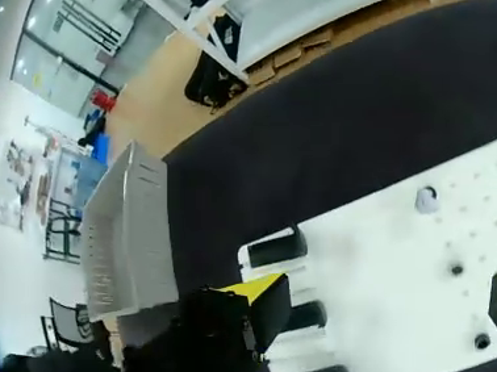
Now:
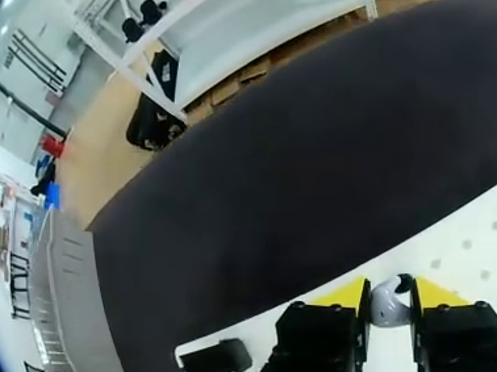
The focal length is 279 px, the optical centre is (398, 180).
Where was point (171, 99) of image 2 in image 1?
[233, 60]
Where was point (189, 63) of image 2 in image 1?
[252, 28]
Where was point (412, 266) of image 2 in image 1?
[435, 184]
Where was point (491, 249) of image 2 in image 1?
[492, 181]
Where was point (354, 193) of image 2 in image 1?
[402, 134]
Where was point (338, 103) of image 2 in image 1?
[396, 71]
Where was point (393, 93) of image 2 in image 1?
[437, 68]
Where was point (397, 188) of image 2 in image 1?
[432, 133]
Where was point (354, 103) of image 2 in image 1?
[408, 72]
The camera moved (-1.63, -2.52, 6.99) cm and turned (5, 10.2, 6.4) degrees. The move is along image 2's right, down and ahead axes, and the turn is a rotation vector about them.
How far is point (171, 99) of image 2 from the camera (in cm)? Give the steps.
In image 1: (233, 60)
Lens distortion: too large to triangulate
Estimated depth ≈ 105.0 cm
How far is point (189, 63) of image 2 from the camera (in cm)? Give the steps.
In image 1: (252, 28)
Lens distortion: too large to triangulate
Estimated depth ≈ 113.8 cm
